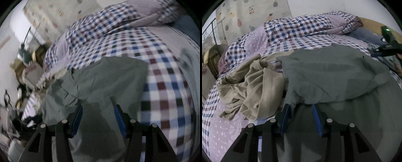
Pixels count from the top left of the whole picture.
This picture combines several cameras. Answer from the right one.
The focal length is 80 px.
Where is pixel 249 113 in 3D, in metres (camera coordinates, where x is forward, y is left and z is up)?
(0.135, 0.112, -0.059)

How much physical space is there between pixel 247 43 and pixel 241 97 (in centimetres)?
57.1

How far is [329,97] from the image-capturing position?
138 millimetres

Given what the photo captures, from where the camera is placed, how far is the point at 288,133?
0.102 metres

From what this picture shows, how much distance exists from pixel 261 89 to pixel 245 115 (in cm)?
7.7

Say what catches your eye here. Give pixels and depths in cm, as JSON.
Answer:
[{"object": "crumpled beige cloth", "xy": [252, 87], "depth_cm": 15.6}, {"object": "grey-green cotton garment", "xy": [333, 75], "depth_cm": 17.8}, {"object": "checked bed cover", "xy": [297, 41], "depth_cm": 50.3}]

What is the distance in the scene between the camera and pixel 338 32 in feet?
2.069

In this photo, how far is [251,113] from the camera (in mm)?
134

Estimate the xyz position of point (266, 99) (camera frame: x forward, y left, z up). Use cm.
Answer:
(13.7, 6.7, -2.5)

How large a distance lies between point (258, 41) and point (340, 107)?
27.03 inches

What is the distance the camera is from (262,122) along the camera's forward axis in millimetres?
122

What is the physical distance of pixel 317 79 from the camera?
0.170 meters

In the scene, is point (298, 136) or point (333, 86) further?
point (333, 86)

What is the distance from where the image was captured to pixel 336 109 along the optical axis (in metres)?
0.121

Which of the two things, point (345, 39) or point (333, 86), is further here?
point (345, 39)

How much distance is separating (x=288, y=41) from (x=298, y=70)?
18.07 inches

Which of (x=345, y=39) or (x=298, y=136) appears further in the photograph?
(x=345, y=39)

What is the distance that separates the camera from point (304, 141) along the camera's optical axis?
0.300ft
